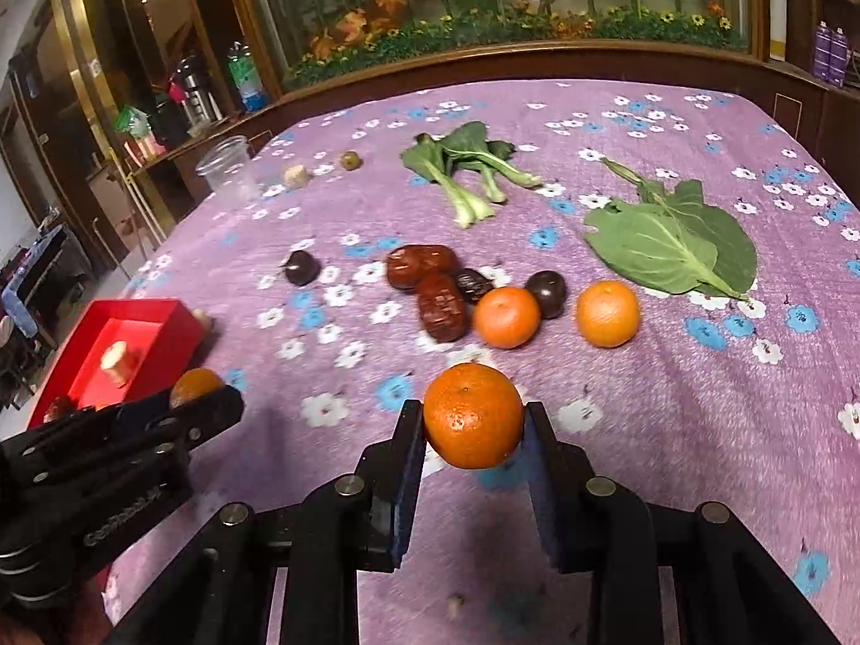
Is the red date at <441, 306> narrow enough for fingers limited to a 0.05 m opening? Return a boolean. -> True
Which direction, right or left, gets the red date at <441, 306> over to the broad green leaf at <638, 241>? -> Right.
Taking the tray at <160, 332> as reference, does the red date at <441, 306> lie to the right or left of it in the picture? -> Right.
